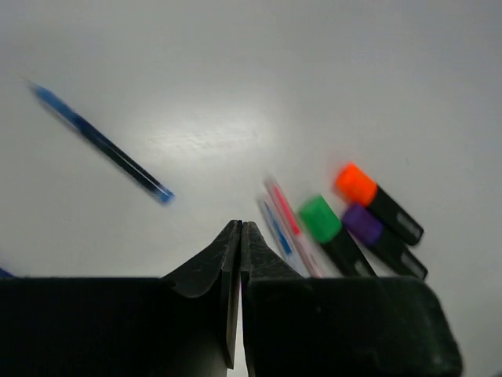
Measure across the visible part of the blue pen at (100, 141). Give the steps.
True size: about 12.1 cm
Endpoints: (31, 83), (169, 199)
Size in the image = sqrt((169 - 31)^2 + (199 - 83)^2) = 180 px
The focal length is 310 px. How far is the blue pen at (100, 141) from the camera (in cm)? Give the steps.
Depth = focal length * true size / size in the image = 310 * 12.1 / 180 = 20.8 cm
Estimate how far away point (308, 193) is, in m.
0.27
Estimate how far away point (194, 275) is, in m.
0.08
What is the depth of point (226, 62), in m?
0.26
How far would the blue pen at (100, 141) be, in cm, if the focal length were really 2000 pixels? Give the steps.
Depth = focal length * true size / size in the image = 2000 * 12.1 / 180 = 134.4 cm
